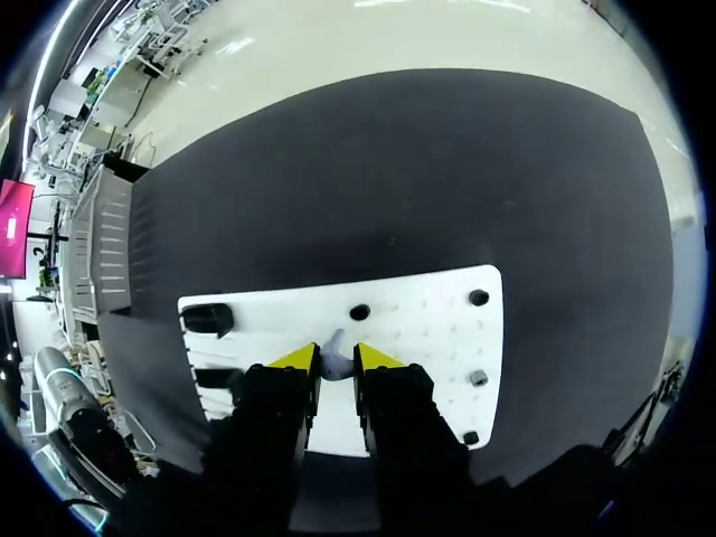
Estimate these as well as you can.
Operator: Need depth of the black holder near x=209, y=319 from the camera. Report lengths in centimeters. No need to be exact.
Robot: 17
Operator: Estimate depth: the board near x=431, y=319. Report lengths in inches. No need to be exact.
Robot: 6
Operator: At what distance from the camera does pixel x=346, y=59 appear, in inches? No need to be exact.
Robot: 7
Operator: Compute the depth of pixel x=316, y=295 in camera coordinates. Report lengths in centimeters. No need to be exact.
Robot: 17
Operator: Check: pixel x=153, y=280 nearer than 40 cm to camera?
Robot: yes
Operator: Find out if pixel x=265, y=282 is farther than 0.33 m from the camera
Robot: no
